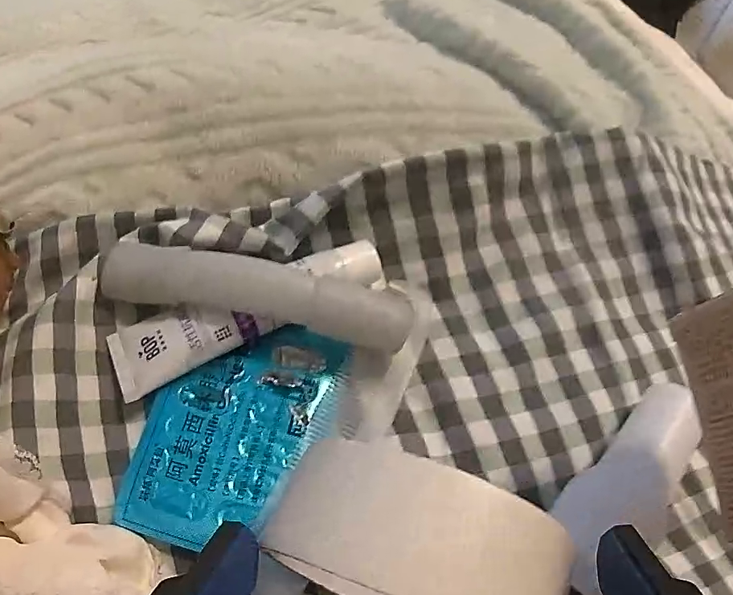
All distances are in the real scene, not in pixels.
Straight-line distance, the spot at pixel (125, 429) to the spot at pixel (430, 249)? -> The distance is about 6.0 inches.
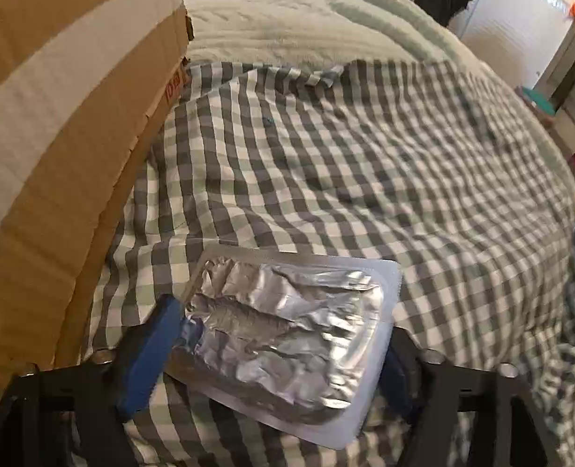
Straight-line distance, the spot at pixel (66, 254) to the spot at pixel (117, 395)? -> The distance is about 2.8 inches.
